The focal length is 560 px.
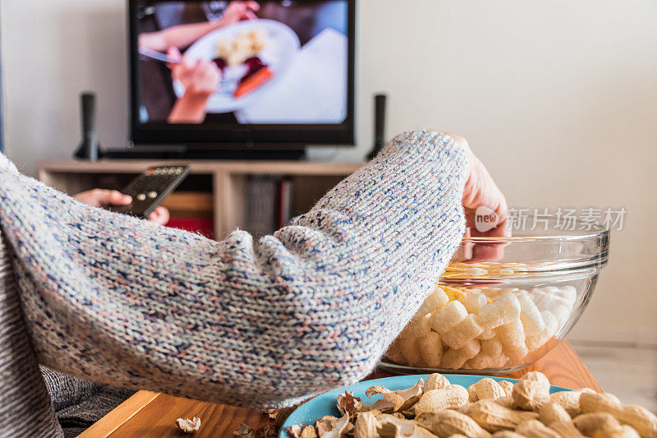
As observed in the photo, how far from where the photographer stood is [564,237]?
1.65 ft

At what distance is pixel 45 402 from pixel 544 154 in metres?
2.07

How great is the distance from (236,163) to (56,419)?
167 cm

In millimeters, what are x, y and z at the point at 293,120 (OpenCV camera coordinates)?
(-134, -379, 2148)

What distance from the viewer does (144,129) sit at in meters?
2.22

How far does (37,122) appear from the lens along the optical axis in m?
2.48

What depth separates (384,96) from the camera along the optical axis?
2.04m

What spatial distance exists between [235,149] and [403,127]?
0.67 metres

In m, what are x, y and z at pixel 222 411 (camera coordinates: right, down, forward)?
(-0.08, 0.15, 0.44)

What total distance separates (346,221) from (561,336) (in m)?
0.31

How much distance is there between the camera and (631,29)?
80.6 inches

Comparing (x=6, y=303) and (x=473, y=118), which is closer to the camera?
(x=6, y=303)

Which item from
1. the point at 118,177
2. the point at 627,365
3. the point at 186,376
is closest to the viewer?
the point at 186,376

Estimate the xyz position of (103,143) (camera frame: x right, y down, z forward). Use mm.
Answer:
(-993, -333, 2457)

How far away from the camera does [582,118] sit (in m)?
2.11

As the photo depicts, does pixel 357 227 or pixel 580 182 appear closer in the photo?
pixel 357 227

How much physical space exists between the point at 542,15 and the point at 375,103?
0.72m

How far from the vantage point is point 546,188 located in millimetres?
2152

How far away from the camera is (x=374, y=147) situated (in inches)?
80.9

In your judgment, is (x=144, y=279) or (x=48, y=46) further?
(x=48, y=46)

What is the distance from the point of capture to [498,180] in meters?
2.18

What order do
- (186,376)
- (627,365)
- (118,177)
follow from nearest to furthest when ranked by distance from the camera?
1. (186,376)
2. (627,365)
3. (118,177)

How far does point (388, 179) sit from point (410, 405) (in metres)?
0.17
